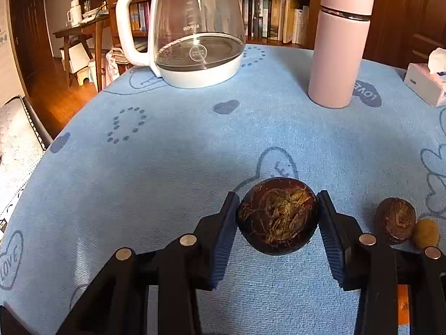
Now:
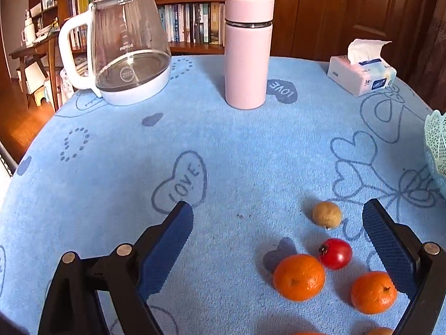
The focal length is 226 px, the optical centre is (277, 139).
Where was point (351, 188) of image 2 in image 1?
[441, 204]
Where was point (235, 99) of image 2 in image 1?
[320, 95]
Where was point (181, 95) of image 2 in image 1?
[257, 84]
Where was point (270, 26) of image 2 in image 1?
[367, 21]
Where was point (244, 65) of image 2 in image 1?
[339, 59]
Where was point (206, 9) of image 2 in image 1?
[266, 3]
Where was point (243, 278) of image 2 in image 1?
[342, 301]
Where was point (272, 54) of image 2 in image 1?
hidden
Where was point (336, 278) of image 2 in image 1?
hidden
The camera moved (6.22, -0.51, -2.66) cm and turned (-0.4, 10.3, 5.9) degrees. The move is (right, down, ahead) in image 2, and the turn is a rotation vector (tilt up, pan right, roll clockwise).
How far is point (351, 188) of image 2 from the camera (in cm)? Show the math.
Same point in image 1: (441, 204)
Lens distortion: too large to triangulate
Depth ≈ 24.2 cm
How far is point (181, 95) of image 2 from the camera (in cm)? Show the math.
Same point in image 1: (257, 84)
Lens distortion: too large to triangulate
Depth ≈ 34.0 cm
